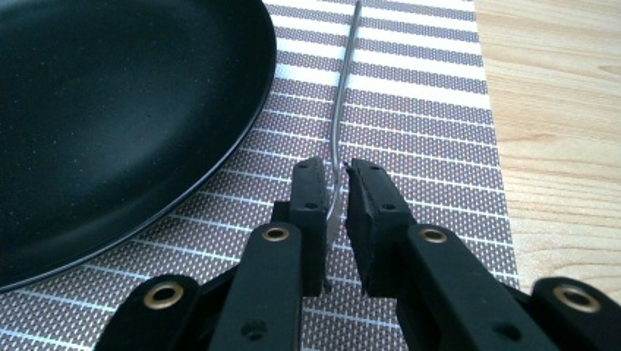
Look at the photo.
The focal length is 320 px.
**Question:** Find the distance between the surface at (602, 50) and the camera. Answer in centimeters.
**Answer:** approx. 19.8 cm

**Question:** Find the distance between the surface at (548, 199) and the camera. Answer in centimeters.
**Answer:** approx. 14.2 cm

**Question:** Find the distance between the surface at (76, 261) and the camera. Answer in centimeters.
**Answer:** approx. 9.4 cm

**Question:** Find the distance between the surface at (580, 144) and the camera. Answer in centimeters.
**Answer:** approx. 15.9 cm

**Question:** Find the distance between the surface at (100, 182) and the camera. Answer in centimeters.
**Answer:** approx. 12.7 cm

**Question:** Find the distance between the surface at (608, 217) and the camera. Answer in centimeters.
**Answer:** approx. 13.9 cm

